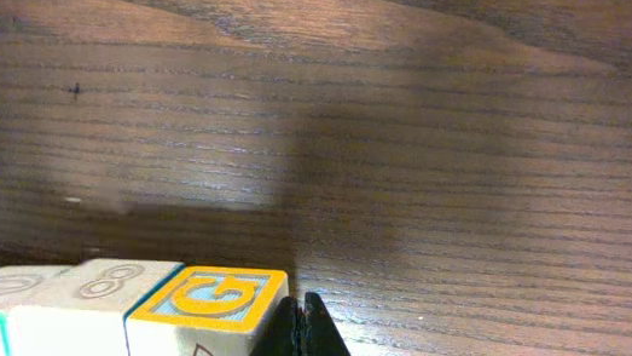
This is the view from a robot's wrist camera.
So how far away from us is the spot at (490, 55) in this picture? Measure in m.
approx. 0.120 metres
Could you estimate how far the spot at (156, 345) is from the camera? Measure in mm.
approx. 81 millimetres
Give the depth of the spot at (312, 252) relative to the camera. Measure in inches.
approx. 4.8 inches
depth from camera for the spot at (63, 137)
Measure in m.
approx. 0.122 metres
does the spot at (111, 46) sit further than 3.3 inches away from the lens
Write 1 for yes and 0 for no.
1
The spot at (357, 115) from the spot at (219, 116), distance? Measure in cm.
approx. 4.3 centimetres
